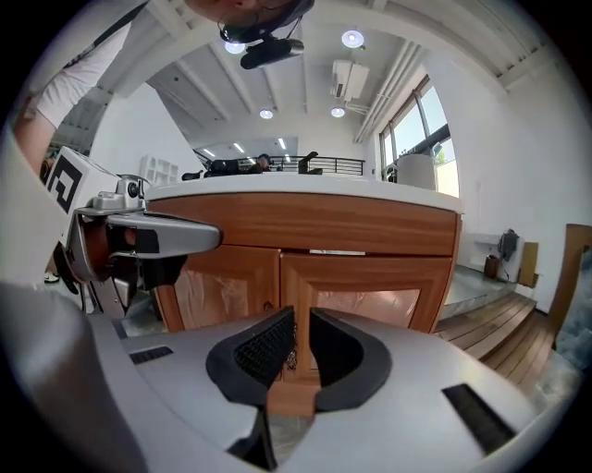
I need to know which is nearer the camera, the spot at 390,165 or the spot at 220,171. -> spot at 220,171
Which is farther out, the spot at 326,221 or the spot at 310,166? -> spot at 310,166
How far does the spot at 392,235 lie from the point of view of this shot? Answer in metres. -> 0.19
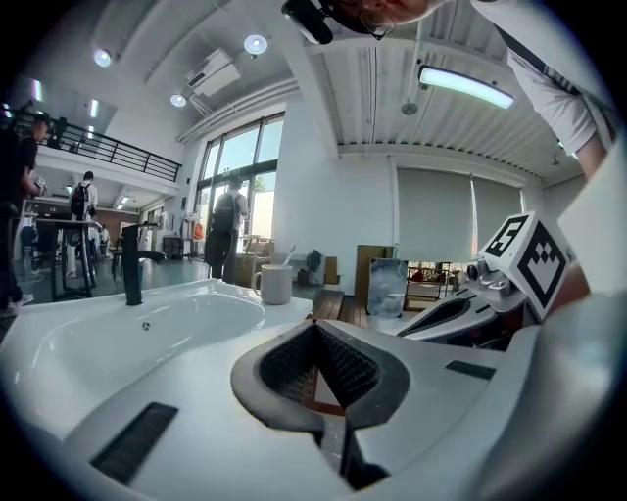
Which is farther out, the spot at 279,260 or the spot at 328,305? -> spot at 279,260
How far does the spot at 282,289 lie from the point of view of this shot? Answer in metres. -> 0.39
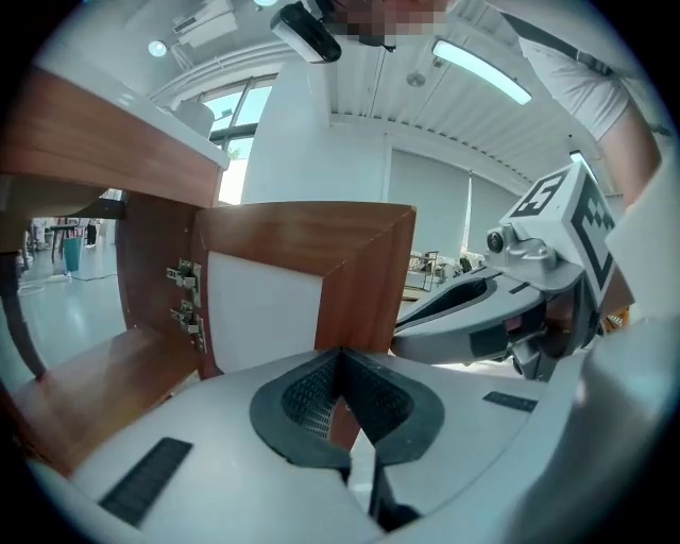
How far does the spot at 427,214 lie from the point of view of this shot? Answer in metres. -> 2.79
